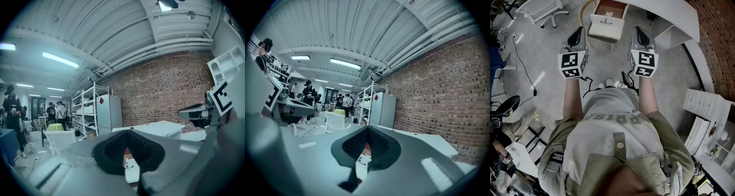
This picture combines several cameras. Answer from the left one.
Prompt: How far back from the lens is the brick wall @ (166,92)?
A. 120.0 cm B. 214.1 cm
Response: A

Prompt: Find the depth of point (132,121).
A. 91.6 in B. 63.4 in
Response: B

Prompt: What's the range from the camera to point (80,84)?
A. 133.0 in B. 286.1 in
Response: A

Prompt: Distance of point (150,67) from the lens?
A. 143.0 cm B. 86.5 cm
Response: A

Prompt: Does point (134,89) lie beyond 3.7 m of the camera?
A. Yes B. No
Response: B

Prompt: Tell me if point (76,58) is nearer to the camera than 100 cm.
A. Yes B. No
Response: B

